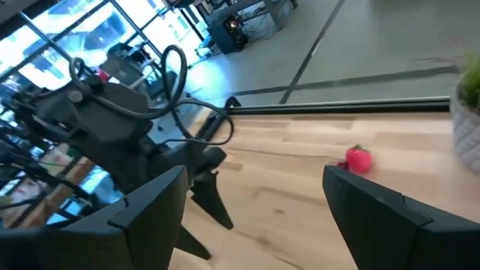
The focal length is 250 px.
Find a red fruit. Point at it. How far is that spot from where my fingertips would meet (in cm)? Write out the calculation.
Where the fingertips would meet: at (262, 175), depth ≈ 10.9 cm
Red fruit: at (357, 156), depth ≈ 45.1 cm
Forward = object depth - fingertip depth = 45.1 - 10.9 = 34.2 cm
Right of the fingertips ≈ 20.9 cm
Down from the fingertips ≈ 2.4 cm
Straight-line distance = sqrt(forward^2 + right^2 + down^2) = sqrt(34.2^2 + 20.9^2 + 2.4^2) = 40.2 cm
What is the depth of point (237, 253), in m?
0.498
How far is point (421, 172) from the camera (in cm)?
40.7
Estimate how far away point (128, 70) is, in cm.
339.7
